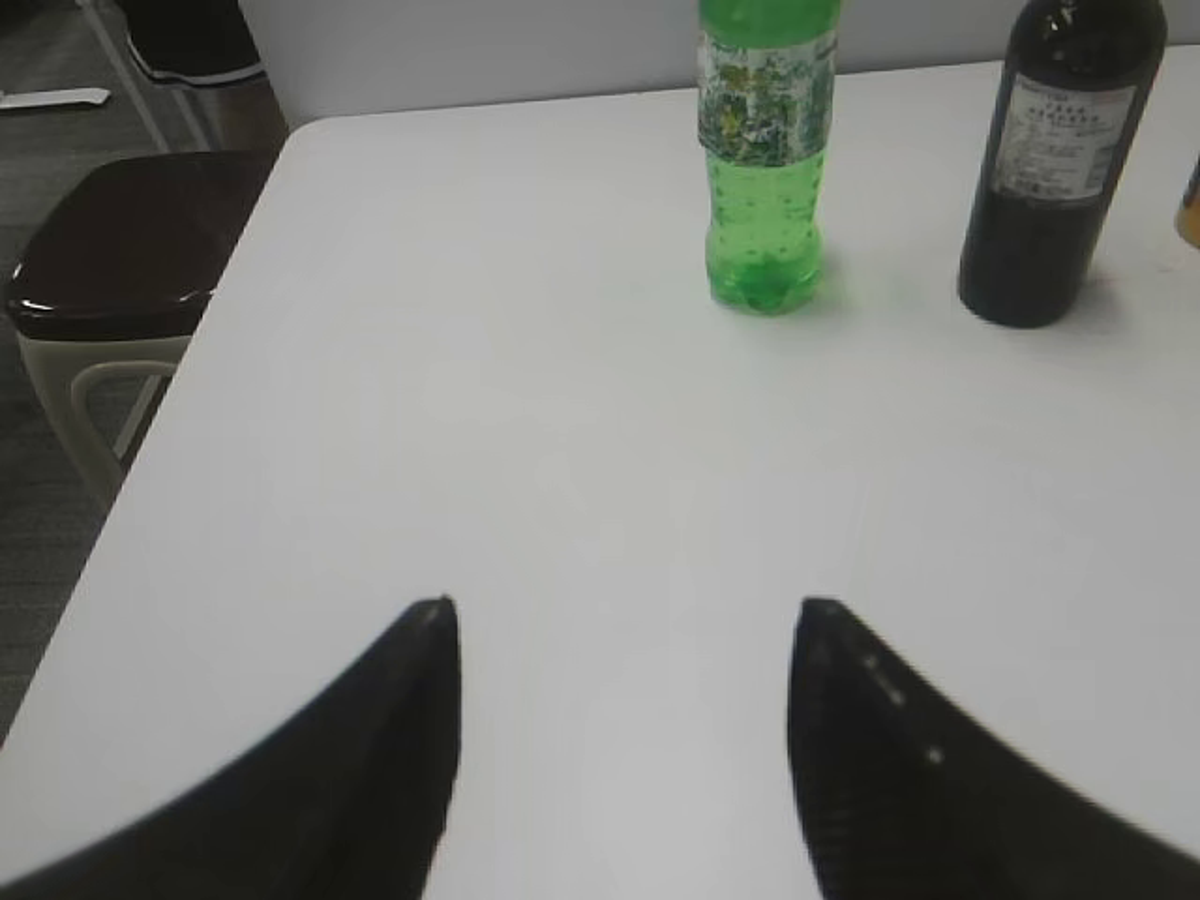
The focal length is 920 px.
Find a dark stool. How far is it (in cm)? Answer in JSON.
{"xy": [111, 244], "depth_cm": 77.0}
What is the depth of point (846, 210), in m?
0.498
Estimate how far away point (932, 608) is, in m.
0.338
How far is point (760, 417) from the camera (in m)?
0.406
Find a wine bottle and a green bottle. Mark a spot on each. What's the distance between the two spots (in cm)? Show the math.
Wine bottle: pixel (1056, 160), depth ~ 36.7 cm
Green bottle: pixel (765, 160), depth ~ 38.8 cm
Offset in the image plane ~ 11.1 cm
Depth offset = 38.8 - 36.7 = 2.1 cm
Total distance = sqrt(offset in the image plane**2 + depth offset**2) = sqrt(11.1**2 + 2.1**2) = 11.3 cm
